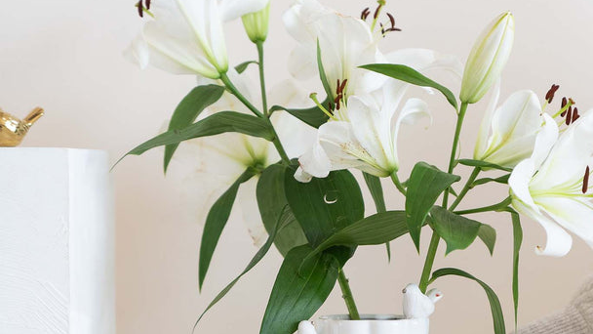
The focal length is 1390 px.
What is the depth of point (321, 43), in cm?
127.1
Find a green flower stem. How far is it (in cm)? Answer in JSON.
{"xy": [446, 194], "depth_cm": 131.8}
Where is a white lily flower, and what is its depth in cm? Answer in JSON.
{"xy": [347, 49], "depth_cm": 126.7}
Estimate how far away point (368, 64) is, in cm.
124.3
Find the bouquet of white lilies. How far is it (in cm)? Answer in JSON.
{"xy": [362, 136], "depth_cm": 124.8}
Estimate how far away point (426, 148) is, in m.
1.591
